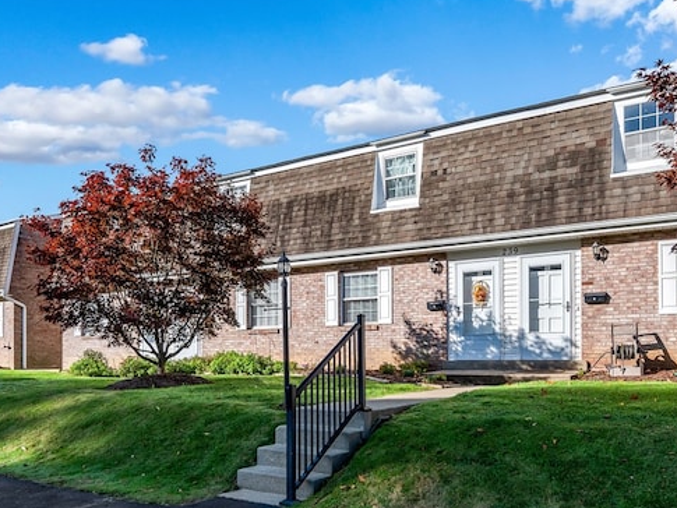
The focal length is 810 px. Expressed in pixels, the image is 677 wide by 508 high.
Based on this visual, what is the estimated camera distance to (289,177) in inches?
847

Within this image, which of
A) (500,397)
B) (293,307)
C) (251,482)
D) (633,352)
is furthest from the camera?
(293,307)

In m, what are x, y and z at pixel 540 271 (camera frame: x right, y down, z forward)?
(4.07, 0.35, 16.13)

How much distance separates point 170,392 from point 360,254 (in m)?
6.55

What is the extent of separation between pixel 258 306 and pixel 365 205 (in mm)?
4453

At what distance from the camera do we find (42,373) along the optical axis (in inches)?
1005

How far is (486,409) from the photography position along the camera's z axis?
9.46 meters

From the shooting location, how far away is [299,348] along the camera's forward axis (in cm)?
2036

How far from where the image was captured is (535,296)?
1624cm

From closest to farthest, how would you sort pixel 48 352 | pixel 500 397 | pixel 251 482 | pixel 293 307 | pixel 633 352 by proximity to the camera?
pixel 251 482 < pixel 500 397 < pixel 633 352 < pixel 293 307 < pixel 48 352

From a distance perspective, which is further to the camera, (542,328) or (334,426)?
(542,328)

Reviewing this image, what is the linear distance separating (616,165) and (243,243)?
723 centimetres

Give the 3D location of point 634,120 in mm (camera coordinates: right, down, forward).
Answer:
(5627, -2535, 15190)

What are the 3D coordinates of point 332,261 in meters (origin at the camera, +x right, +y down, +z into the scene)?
(-0.13, 0.19, 19.57)

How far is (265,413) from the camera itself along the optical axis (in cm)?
1050

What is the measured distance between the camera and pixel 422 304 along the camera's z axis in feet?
59.0

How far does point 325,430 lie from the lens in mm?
8968

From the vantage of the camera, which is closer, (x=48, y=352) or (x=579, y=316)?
(x=579, y=316)

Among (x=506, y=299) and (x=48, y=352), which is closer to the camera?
(x=506, y=299)

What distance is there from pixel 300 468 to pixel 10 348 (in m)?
24.9

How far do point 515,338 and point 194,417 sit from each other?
7.75 m

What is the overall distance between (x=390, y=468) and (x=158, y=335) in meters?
8.92

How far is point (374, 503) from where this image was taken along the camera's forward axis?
7.44m
